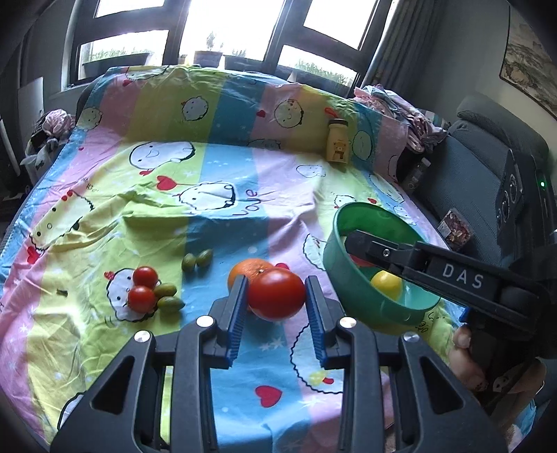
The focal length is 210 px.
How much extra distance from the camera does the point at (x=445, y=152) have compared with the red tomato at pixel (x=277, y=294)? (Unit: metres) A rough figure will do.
0.55
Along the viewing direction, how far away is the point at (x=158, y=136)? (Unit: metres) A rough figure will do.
0.47
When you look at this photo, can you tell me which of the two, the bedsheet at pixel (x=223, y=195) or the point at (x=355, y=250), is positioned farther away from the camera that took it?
bedsheet at pixel (x=223, y=195)
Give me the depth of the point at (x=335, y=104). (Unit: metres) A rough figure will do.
0.61
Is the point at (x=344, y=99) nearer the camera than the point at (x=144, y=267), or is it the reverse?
point at (x=144, y=267)
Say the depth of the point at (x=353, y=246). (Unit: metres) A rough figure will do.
0.15
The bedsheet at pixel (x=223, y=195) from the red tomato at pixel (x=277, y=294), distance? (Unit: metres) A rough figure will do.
0.28
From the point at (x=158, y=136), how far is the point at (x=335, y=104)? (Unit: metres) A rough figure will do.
0.55
